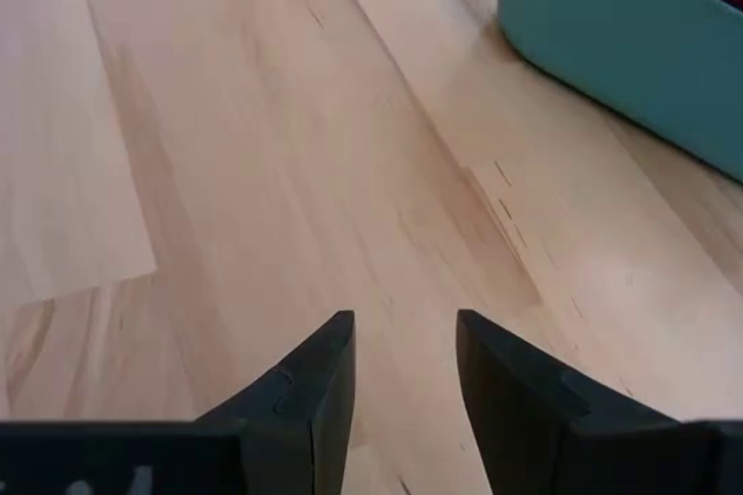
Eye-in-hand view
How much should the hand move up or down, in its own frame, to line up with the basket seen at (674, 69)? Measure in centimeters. up: 6.3
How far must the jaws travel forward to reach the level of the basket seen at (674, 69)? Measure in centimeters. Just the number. 16.3
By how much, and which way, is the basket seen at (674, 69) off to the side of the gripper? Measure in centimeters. right: 15.8
